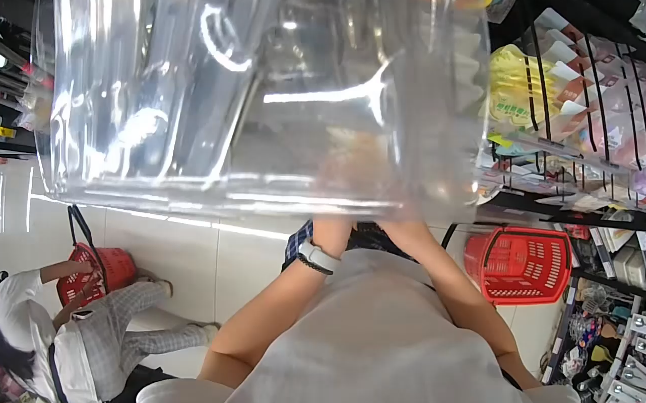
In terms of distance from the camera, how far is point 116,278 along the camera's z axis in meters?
1.260

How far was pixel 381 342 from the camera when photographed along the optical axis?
25.6cm

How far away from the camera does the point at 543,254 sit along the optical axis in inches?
49.94

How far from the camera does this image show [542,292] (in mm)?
1153

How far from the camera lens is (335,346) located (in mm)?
254

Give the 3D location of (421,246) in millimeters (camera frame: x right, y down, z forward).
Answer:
(133, 61, 404)

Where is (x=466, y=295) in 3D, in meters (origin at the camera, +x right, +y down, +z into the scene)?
(0.199, 0.130, 0.384)

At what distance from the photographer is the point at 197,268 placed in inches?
60.86

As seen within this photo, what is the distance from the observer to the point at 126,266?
1.375 m

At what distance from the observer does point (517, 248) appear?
1402mm

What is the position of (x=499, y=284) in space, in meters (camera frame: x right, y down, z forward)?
(0.822, 0.381, 1.245)

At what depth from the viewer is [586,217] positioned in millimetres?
1025
